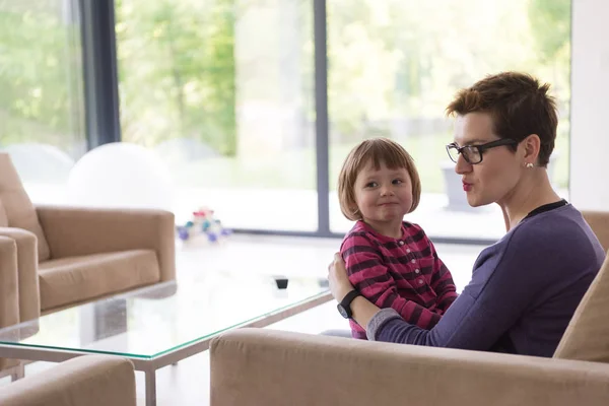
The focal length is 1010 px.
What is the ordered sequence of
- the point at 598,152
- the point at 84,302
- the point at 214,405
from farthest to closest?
the point at 598,152
the point at 84,302
the point at 214,405

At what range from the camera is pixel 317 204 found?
7.11 meters

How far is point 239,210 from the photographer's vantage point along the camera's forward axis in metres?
7.45

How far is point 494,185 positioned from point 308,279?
2.17 metres

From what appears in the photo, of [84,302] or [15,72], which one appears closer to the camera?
[84,302]

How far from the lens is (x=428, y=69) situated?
21.7ft

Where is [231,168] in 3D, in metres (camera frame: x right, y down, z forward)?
(-0.53, -0.25, 7.37)

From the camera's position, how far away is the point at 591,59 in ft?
19.2

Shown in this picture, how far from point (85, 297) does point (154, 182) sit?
2.50 meters

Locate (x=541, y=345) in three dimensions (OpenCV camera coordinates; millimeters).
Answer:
(437, 263, 1858)

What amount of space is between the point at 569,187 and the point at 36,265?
3.50 meters

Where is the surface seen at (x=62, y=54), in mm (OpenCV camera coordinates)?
(-1770, -1087, 7367)

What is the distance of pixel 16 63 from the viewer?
6996mm

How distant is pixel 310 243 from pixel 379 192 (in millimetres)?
4635

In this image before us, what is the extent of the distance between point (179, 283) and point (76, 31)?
383cm

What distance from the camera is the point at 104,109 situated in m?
7.67

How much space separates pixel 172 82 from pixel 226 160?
0.72 m

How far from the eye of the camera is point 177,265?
252 inches

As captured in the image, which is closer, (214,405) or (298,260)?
(214,405)

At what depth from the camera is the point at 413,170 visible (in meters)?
2.53

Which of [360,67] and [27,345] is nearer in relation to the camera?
[27,345]

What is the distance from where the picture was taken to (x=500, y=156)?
1.95 metres

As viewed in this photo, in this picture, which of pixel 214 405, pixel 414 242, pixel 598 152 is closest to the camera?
pixel 214 405
